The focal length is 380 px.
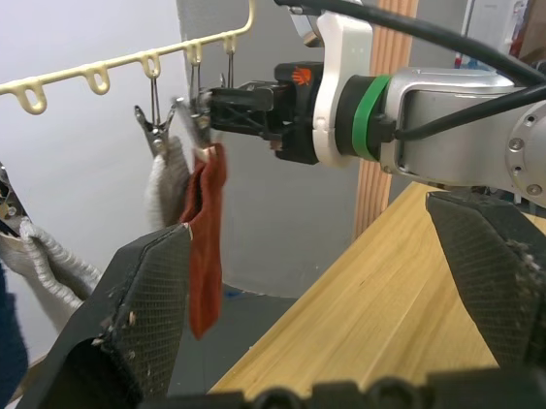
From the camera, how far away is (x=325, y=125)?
0.209 m

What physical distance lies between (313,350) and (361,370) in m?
0.042

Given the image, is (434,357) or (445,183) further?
(434,357)

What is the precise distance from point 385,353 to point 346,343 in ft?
0.110

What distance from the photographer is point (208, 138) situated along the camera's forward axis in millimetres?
251

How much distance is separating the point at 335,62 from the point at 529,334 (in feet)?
0.559

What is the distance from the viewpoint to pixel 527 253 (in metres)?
0.066

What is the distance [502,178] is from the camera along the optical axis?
17.5cm

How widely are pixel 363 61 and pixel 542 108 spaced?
0.097 meters

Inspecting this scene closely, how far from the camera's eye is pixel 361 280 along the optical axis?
401mm

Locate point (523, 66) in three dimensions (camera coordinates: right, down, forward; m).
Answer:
(0.091, -0.050, 0.136)

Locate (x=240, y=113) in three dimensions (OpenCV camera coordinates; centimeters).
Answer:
(-1.9, -5.5, 23.2)

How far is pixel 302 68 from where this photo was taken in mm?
219

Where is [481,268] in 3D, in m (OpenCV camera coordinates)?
(0.044, 0.013, 0.079)

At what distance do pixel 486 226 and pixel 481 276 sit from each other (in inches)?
0.44

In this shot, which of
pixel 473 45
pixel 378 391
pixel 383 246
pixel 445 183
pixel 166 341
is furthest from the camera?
pixel 383 246

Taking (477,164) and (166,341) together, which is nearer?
(166,341)

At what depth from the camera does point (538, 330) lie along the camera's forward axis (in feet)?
0.209

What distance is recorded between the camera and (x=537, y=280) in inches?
2.45

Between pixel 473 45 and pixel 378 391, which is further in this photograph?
pixel 473 45

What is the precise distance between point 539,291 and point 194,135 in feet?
0.718

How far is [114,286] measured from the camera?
0.072m

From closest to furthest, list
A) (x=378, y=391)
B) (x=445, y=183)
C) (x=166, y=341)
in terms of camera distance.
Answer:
(x=378, y=391) → (x=166, y=341) → (x=445, y=183)
